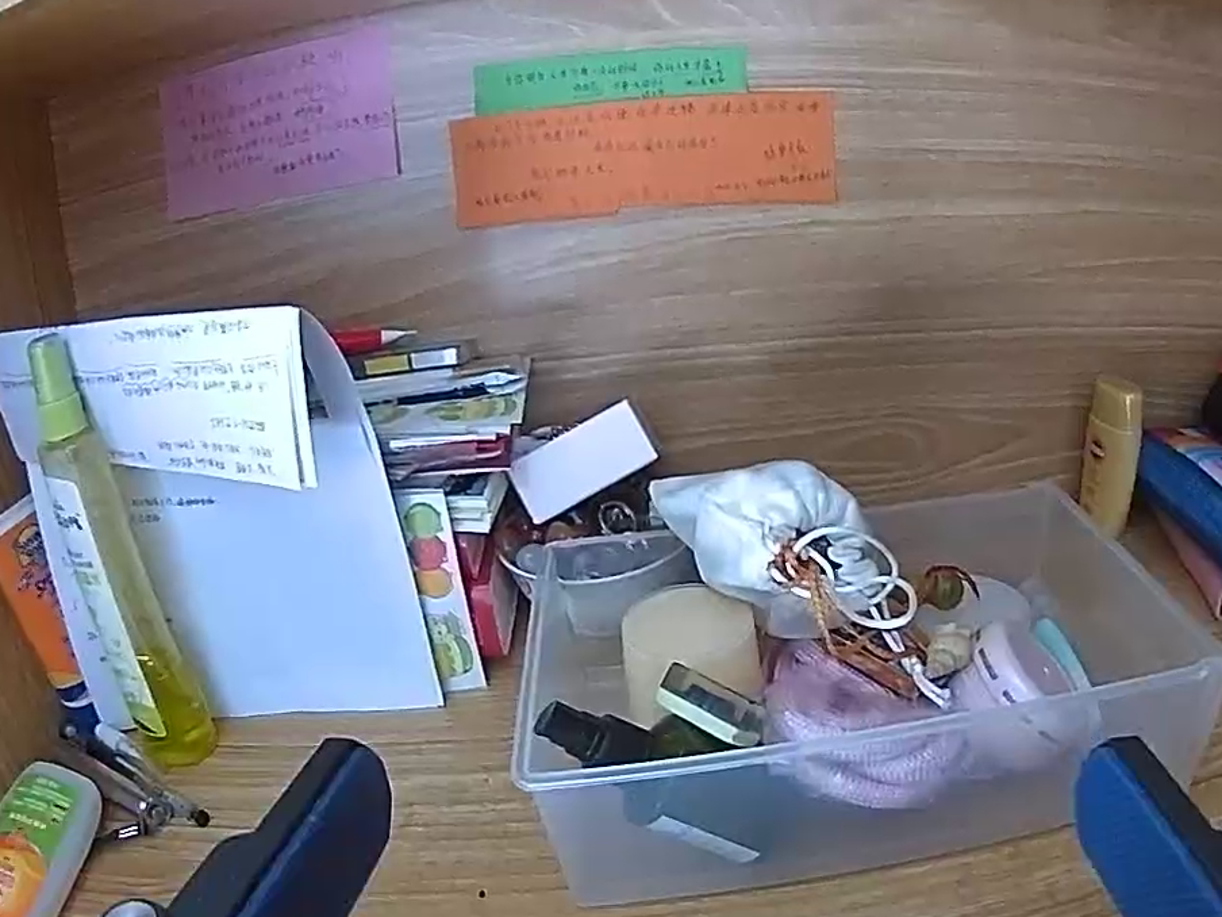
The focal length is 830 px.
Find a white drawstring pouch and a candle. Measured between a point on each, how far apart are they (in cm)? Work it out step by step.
White drawstring pouch: at (731, 517), depth ≈ 30.9 cm
Candle: at (694, 626), depth ≈ 32.5 cm
Offset in the image plane ≈ 4.6 cm
Depth offset = 32.5 − 30.9 = 1.6 cm
Straight-line distance = √(offset in the image plane² + depth offset²) = √(4.6² + 1.6²) = 4.9 cm
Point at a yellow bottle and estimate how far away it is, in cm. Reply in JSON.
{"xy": [176, 724], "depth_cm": 33.3}
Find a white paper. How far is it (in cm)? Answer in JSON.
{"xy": [206, 394], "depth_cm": 27.3}
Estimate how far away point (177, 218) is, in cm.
37.8
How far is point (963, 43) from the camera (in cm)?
40.4
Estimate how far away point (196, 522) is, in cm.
33.5
